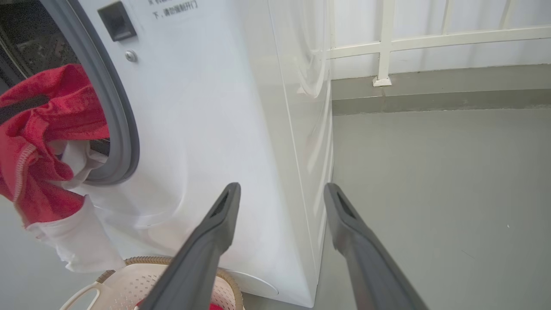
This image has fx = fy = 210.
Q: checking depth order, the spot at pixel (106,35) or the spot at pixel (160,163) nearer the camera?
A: The spot at pixel (106,35).
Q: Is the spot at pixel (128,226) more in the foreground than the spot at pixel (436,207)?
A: Yes.
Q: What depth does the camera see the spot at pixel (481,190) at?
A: 0.528 m.
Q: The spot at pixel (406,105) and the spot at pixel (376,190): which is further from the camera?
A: The spot at pixel (406,105).
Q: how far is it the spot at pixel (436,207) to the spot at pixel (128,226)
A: 0.681 m.
